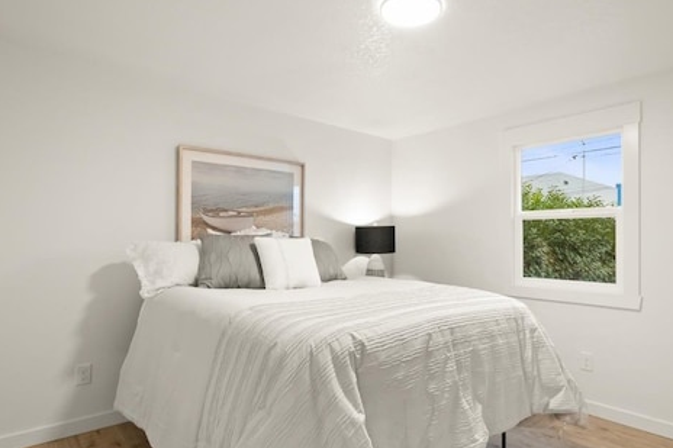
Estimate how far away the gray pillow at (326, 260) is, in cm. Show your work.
Endpoints: (321, 239), (332, 281)
Actual size ≈ 31.8 cm
Apparent size = √((332 − 321)² + (281 − 239)²) = 43 px
Focal length ≈ 420 px
Depth = focal length × actual size / apparent size = 420 × 31.8 / 43 = 310.6 cm
